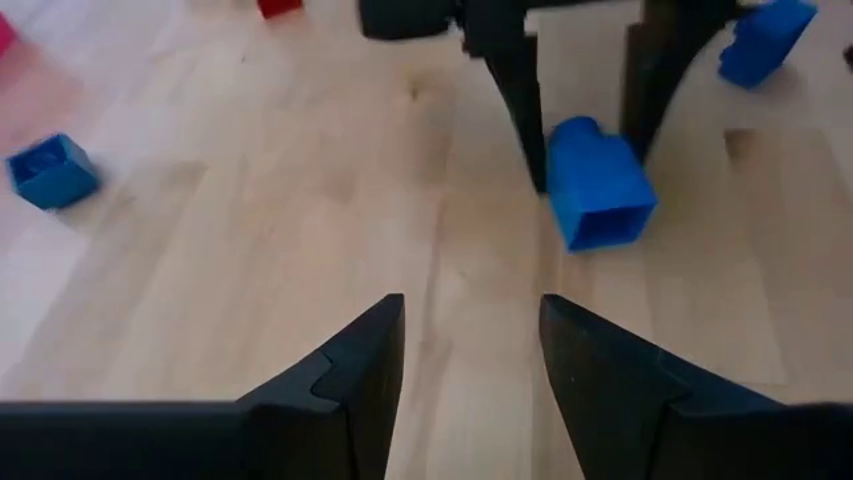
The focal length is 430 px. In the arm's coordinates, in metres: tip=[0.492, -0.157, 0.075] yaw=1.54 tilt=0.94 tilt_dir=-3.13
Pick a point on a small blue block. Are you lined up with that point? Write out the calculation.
Small blue block: pixel (600, 187)
Where the gripper would land, going straight down: (468, 394)
Offset right in the picture ≈ 0.057 m
Offset up in the picture ≈ 0.073 m
Picture right, in the arm's axes = (cos(yaw), sin(yaw)) = (cos(1.54), sin(1.54)) = (0.031, 1.000)
Picture up, in the arm's axes = (-sin(yaw), cos(yaw)) = (-1.000, 0.031)
Move = offset right × picture right + offset up × picture up = 0.057 × (0.031, 1.000) + 0.073 × (-1.000, 0.031) = (-0.071, 0.059) m
Target = tip + move = (0.492, -0.157) + (-0.071, 0.059) = (0.421, -0.098) m
Distance to move = √((-0.071)² + 0.059²) = 0.092 m
Lined up (within 0.02 m)? 0.092 ≥ 0.02, so no
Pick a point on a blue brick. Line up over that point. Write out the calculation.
Blue brick: pixel (768, 32)
Where the gripper would land, going straight down: (468, 394)
Offset right in the picture ≈ 0.159 m
Offset up in the picture ≈ 0.164 m
Picture right, in the arm's axes = (cos(yaw), sin(yaw)) = (cos(1.54), sin(1.54)) = (0.031, 1.000)
Picture up, in the arm's axes = (-sin(yaw), cos(yaw)) = (-1.000, 0.031)
Move = offset right × picture right + offset up × picture up = 0.159 × (0.031, 1.000) + 0.164 × (-1.000, 0.031) = (-0.159, 0.164) m
Target = tip + move = (0.492, -0.157) + (-0.159, 0.164) = (0.333, 0.007) m
Distance to move = √((-0.159)² + 0.164²) = 0.228 m
Lined up already (within 0.02 m)? 0.228 ≥ 0.02, so no
